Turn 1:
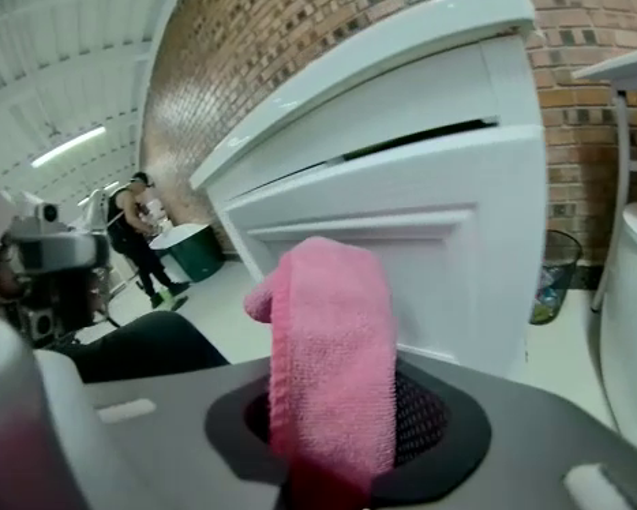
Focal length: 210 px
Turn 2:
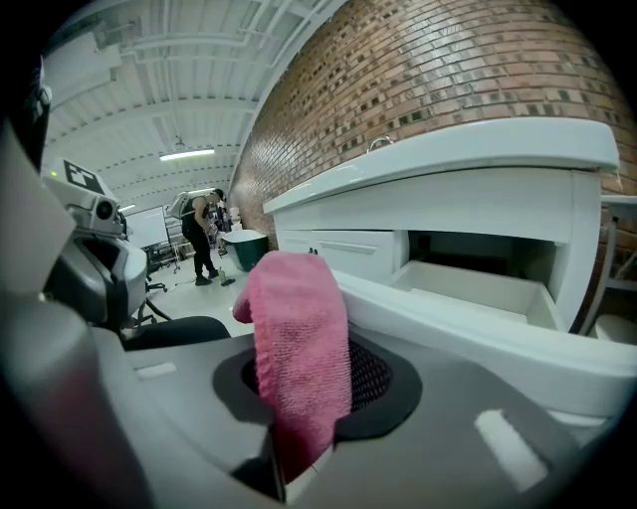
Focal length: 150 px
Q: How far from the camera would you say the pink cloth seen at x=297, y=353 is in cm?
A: around 6.8 cm
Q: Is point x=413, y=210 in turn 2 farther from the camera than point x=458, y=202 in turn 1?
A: yes
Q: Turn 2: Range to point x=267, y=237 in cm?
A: around 244.2 cm
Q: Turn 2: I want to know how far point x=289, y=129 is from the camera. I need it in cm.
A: around 124.4 cm
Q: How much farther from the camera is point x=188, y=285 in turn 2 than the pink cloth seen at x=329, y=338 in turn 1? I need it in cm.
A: 199.4 cm
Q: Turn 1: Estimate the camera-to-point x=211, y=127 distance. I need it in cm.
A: around 134.0 cm
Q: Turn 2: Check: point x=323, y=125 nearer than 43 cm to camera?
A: no
